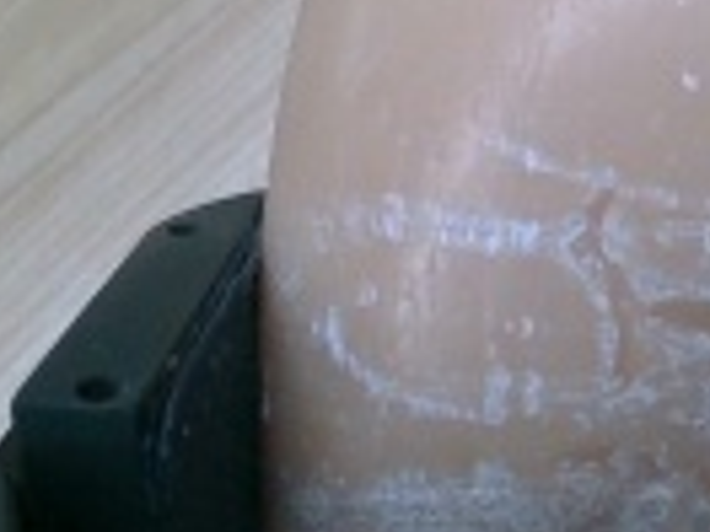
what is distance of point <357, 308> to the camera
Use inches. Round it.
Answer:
I'd estimate 3 inches.
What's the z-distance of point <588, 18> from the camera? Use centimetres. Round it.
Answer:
Depth: 7 centimetres.
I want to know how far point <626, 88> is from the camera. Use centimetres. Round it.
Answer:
Its depth is about 7 centimetres.
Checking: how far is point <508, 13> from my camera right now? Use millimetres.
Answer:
It's 76 millimetres away.
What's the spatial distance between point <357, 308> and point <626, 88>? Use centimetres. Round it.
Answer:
It's about 2 centimetres.
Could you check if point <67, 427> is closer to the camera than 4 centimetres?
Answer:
No
